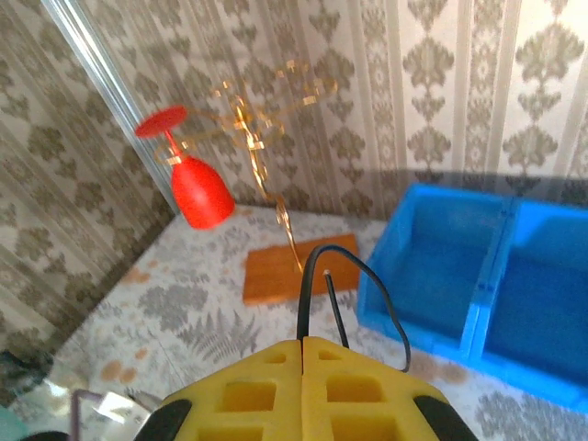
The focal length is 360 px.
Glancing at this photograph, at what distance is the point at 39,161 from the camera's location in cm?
67.2

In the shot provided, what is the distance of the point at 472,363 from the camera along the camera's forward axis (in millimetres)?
437

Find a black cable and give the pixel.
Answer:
[306,299]

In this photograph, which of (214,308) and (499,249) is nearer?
(499,249)

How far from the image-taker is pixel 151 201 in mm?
912

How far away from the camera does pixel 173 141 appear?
48.4cm

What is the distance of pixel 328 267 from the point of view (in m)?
0.64

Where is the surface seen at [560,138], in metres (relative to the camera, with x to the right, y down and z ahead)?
(0.369, -0.115, 0.496)

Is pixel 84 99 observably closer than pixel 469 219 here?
No

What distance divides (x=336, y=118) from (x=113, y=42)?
0.47m

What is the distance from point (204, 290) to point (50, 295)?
1.057 ft

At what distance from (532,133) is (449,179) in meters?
0.14

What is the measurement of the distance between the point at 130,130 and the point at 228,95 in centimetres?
29.1

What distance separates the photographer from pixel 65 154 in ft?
2.34

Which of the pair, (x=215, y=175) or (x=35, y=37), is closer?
(x=215, y=175)

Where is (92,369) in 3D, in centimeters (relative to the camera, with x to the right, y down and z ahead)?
(-35.8, 26.2, 62.1)

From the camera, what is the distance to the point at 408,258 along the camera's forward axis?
0.62 metres

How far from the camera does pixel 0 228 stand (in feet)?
2.07
